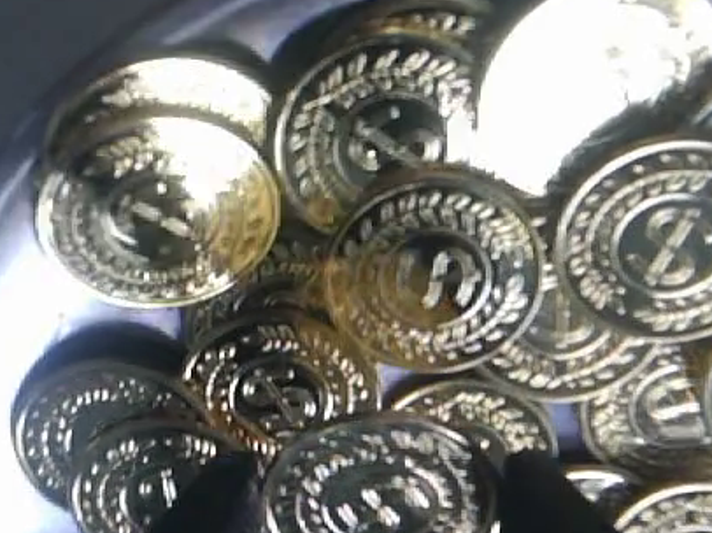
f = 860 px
viewer distance to the spot at <670, 246>: 5.0 inches.
the spot at <623, 197> distance to camera: 4.9 inches.
the spot at <640, 74> → the spot at <156, 63> length: 2.7 inches.
the spot at <623, 197> → the spot at <209, 267> length: 2.5 inches.
Distance (the spot at <670, 246>, the spot at <128, 369>): 3.5 inches.
the spot at <209, 267> depth (from camera): 5.3 inches.
